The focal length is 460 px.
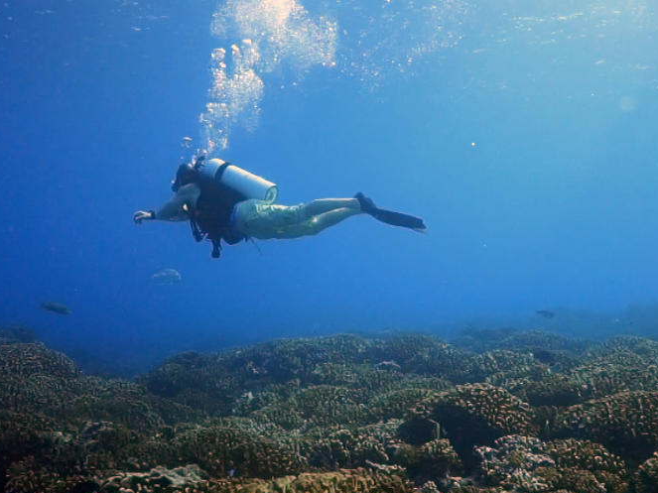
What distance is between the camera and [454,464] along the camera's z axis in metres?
6.38

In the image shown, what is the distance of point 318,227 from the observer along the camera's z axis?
12.9 meters

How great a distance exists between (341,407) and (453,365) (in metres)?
5.64

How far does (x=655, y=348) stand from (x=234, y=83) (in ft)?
202

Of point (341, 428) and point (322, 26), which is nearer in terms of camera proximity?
point (341, 428)

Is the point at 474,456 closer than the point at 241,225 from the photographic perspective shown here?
Yes

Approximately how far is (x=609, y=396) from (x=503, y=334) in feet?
68.0

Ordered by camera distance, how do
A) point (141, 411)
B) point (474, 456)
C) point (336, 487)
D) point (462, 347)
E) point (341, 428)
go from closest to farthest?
point (336, 487) < point (474, 456) < point (341, 428) < point (141, 411) < point (462, 347)

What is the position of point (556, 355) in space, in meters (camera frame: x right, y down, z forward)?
(7.41, 3.57, 13.81)

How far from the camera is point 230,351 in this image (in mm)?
20448

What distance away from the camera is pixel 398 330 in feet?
124

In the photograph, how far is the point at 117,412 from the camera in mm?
11697

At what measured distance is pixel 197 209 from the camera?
12872 mm

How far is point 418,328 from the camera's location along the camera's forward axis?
1754 inches

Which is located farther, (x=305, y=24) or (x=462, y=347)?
(x=305, y=24)

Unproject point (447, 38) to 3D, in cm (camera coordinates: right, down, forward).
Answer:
(1272, -2220, 4751)

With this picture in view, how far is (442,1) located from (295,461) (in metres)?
43.1

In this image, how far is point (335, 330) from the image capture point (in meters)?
50.7

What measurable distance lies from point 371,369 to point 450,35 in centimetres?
4310

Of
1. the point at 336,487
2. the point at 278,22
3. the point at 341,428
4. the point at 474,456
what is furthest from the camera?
the point at 278,22

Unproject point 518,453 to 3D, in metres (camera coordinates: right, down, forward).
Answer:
(2.61, 2.87, 5.92)

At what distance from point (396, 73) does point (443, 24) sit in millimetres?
14123

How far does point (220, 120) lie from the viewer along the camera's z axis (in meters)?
85.0
